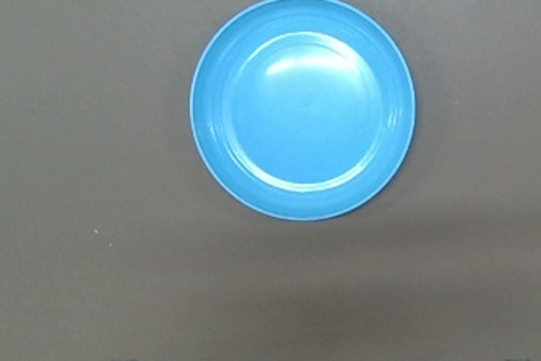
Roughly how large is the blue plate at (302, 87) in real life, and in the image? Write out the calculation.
Real span ~ 19.8 cm
Opposite edges: (223, 28), (382, 187)
Apparent span = sqrt((382 - 223)**2 + (187 - 28)**2) = 225 px
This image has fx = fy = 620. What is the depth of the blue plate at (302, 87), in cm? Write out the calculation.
Distance from the camera = focal length * real span / apparent span = 620 * 19.8 / 225 = 54.6 cm
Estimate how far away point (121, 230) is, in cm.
57.4
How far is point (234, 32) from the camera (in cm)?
54.0
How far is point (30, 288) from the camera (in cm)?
58.0
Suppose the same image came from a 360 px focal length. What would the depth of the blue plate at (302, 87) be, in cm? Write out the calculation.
Distance from the camera = focal length * real span / apparent span = 360 * 19.8 / 225 = 31.7 cm
